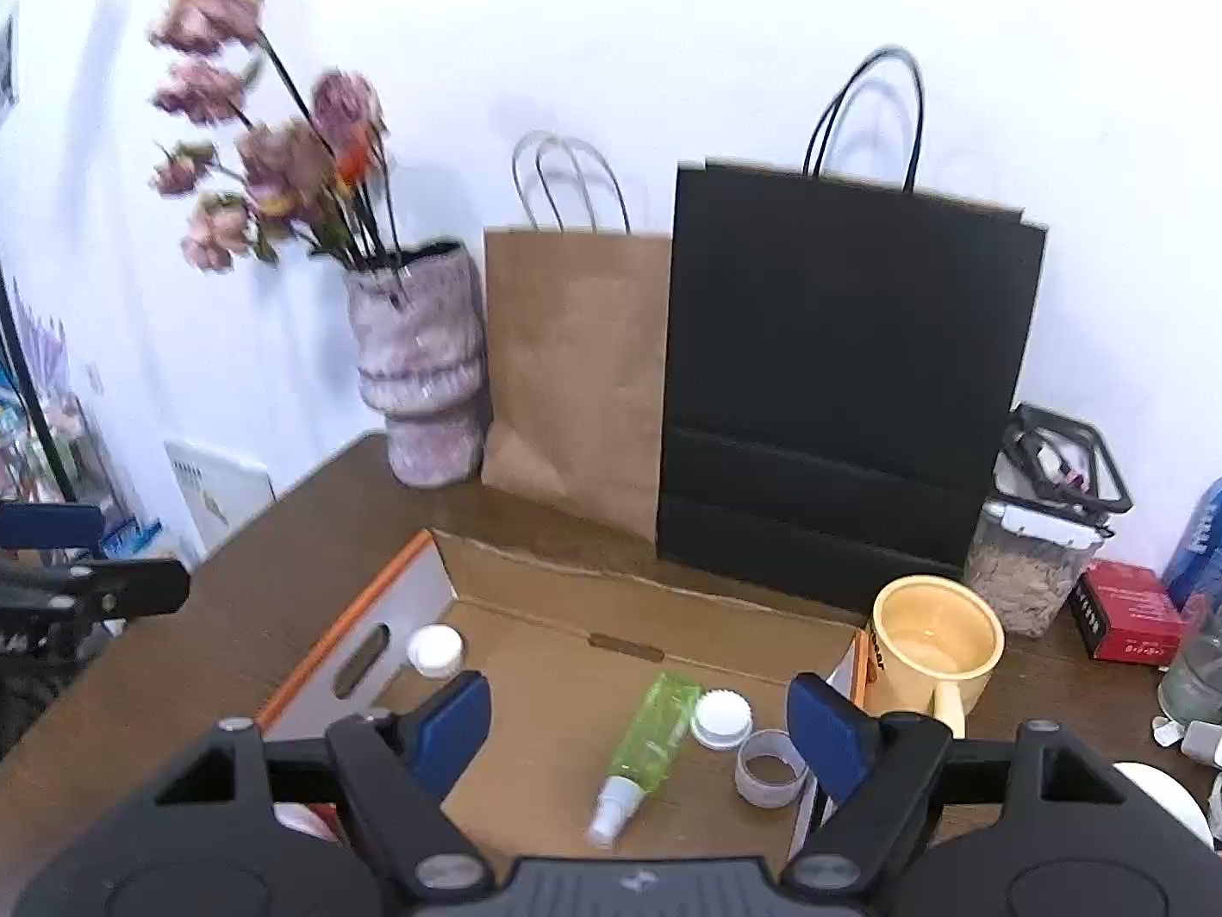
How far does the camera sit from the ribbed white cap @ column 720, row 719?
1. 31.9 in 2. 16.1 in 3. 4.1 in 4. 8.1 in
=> 2.
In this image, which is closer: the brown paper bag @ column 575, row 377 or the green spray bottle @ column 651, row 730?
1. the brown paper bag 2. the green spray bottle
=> 2.
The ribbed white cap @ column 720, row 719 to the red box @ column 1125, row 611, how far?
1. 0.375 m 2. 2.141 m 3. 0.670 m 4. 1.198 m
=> 1.
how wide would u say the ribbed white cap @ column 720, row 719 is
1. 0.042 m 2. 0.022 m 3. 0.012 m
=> 1.
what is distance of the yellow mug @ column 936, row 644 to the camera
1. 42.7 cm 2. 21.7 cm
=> 1.
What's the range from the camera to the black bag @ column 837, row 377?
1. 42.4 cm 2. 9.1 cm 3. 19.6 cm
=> 1.
